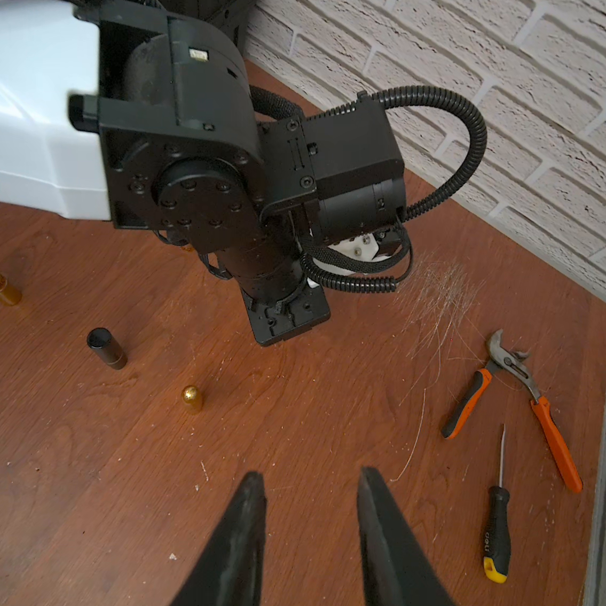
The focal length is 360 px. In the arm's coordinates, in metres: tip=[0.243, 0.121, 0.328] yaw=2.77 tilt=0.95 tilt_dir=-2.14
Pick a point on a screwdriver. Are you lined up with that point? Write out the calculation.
Screwdriver: at (497, 528)
Where the gripper would land if lowered vertically: (238, 484)
Gap right in the image ≈ 0.290 m
Gap up in the image ≈ -0.041 m
Image right, in the arm's axes = (cos(yaw), sin(yaw)) = (cos(2.77), sin(2.77)) = (-0.932, 0.363)
Image up, in the arm's axes = (-sin(yaw), cos(yaw)) = (-0.363, -0.932)
Move = gap right * image right + gap up * image up = 0.290 * (-0.932, 0.363) + (-0.041) * (-0.363, -0.932) = (-0.255, 0.143) m
Target = tip + move = (0.243, 0.121) + (-0.255, 0.143) = (-0.012, 0.264) m
Distance to move = sqrt((-0.255)^2 + 0.143^2) = 0.292 m
Lined up (within 0.02 m)? 0.292 >= 0.02, so no
